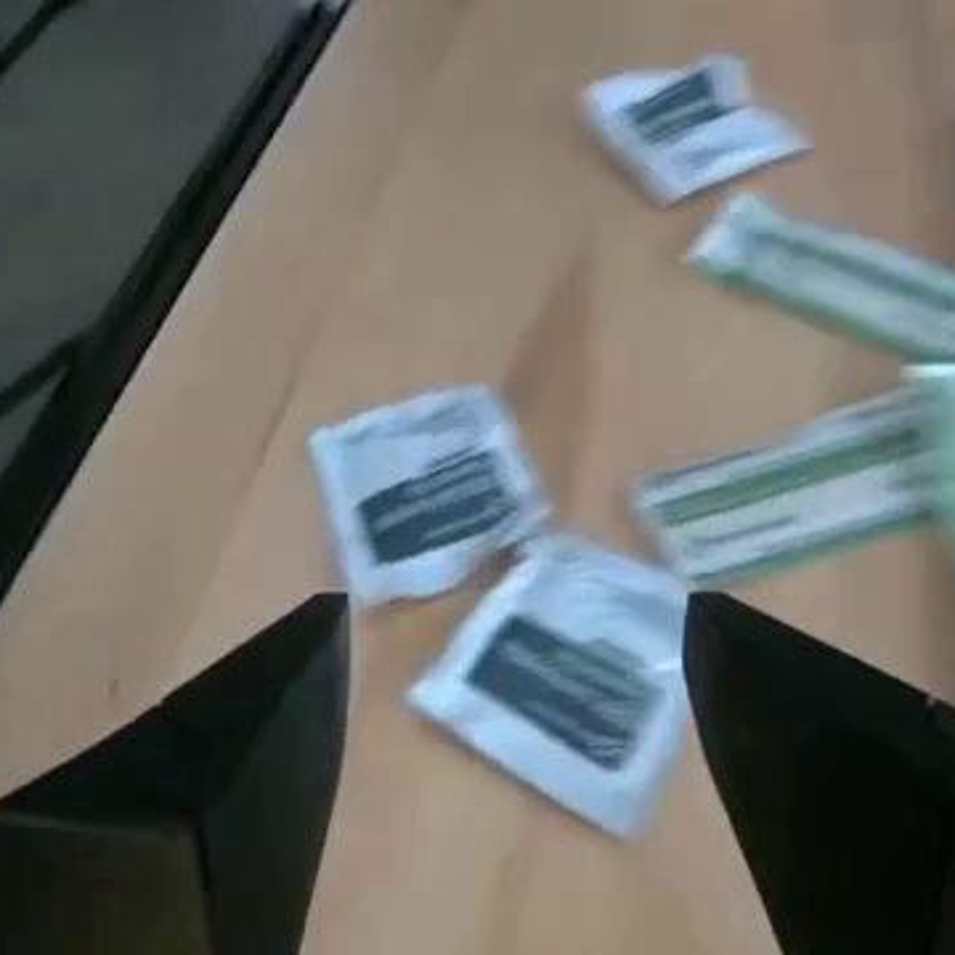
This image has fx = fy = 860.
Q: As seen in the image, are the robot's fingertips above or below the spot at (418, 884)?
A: above
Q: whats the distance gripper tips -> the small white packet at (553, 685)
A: 80 millimeters
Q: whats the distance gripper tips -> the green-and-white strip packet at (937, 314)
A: 177 millimeters
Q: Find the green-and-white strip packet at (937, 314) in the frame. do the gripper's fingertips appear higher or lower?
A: lower
